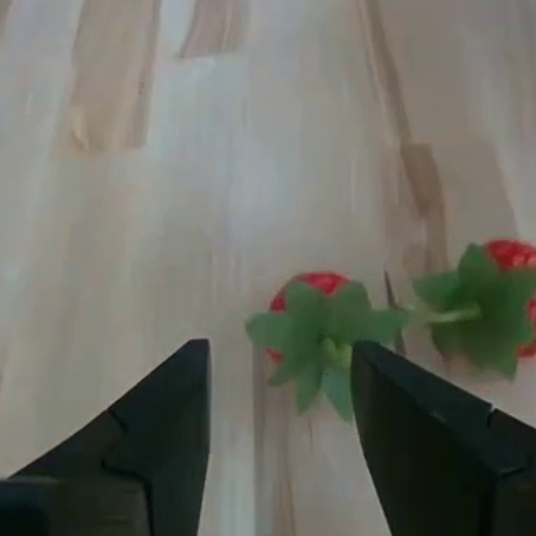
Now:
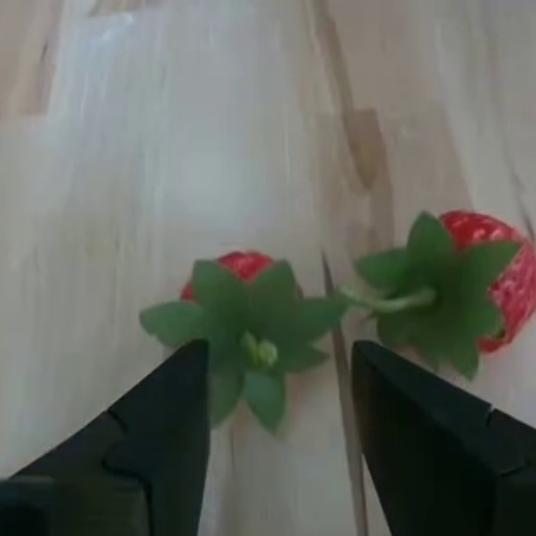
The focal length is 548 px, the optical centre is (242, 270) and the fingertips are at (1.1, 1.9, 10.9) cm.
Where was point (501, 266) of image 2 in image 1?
out of view
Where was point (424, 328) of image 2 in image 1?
[471, 337]
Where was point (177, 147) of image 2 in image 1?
[257, 176]
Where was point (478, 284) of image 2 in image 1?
[516, 303]
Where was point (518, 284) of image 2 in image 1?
out of view
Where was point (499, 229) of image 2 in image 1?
out of view
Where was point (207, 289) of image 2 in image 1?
[296, 303]
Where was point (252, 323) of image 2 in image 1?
[333, 331]
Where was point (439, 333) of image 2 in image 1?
[484, 341]
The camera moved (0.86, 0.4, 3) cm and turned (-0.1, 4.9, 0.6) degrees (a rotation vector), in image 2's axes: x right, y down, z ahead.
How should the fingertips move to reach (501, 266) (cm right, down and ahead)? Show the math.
Match in image 1: out of view, so can't triangulate
Estimated depth ≈ 10.8 cm
Right of the camera = (x − centre x) × depth / focal length = (501 − 242) × 10.8 / 548 = 5.1 cm
Down from the camera = (y − centre y) × depth / focal length = (266 − 270) × 10.8 / 548 = -0.1 cm
From the fingertips = (right, down, depth) − fingertips = (5.1, -0.1, 10.8) − (1.1, 1.9, 10.9) = (4.0, -2.0, -0.1) cm
Between the fingers? no
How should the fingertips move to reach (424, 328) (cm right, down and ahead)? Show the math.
Match in image 1: (471, 337)
Lens distortion: small
Corrected for the turn = (471, 337) rotated by (0.1, -4.9, -0.6) degrees = (418, 332)
Parallax in x = 418 − 424 = -6 px, too small to triangulate
Estimated depth ≈ 11.7 cm
Right of the camera = (x − centre x) × depth / focal length = (424 − 242) × 11.7 / 548 = 3.9 cm
Down from the camera = (y − centre y) × depth / focal length = (328 − 270) × 11.7 / 548 = 1.2 cm
From the fingertips = (right, down, depth) − fingertips = (3.9, 1.2, 11.7) − (1.1, 1.9, 10.9) = (2.8, -0.7, 0.8) cm
Between the fingers? maybe
